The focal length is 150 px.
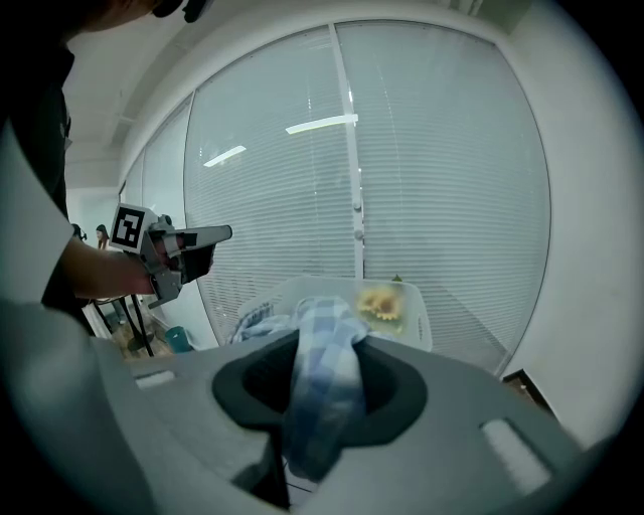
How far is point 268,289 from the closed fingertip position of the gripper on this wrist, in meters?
0.73

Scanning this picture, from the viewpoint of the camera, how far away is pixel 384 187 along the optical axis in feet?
1.76

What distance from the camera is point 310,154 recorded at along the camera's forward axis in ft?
1.90

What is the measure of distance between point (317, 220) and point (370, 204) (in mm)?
229

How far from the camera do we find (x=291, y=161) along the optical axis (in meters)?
0.60

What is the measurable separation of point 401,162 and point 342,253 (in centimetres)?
44.5

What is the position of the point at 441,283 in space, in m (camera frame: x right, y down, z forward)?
(0.505, 0.113, 0.550)

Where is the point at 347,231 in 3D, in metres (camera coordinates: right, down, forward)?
(0.100, -0.103, 0.615)

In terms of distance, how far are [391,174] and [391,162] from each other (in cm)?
5.0

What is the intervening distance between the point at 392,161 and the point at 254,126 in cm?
69.5

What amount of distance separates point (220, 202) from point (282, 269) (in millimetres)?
517

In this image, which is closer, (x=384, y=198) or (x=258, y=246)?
(x=384, y=198)

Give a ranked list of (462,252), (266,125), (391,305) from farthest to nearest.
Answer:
(266,125) > (462,252) > (391,305)

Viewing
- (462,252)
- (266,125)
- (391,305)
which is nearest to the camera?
(391,305)

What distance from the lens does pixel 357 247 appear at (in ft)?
1.97

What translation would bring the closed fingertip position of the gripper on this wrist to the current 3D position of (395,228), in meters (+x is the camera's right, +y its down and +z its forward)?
(0.293, -0.163, 0.452)

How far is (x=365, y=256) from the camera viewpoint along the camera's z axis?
0.61 metres

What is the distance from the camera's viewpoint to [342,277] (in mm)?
662

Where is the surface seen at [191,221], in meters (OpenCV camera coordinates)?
(-0.872, -0.233, 0.808)

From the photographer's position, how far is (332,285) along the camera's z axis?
468 mm

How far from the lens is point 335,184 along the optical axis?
585 millimetres

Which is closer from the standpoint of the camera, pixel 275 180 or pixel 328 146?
pixel 328 146

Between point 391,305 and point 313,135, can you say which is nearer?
point 391,305

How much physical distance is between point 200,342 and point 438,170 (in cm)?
205.7

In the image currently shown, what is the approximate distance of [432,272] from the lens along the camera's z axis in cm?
55.5

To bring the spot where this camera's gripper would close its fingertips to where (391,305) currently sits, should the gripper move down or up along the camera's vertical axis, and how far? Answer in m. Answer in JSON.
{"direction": "down", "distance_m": 0.099}

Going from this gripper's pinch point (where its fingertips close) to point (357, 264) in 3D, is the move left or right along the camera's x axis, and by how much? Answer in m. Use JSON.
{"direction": "right", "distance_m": 0.149}
